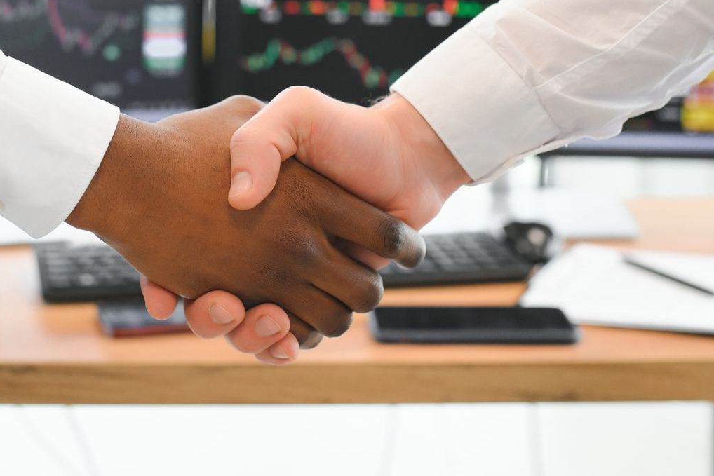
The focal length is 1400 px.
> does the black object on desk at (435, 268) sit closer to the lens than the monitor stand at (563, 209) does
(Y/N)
Y
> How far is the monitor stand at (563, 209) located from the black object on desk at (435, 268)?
9.9 inches
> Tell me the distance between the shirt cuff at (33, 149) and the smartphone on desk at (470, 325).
14.2 inches
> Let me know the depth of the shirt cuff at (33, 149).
34.7 inches
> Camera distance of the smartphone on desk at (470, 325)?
40.7 inches
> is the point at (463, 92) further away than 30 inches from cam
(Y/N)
Y
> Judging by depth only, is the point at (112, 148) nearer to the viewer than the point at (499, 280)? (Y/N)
Y
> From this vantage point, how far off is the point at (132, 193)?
36.7 inches
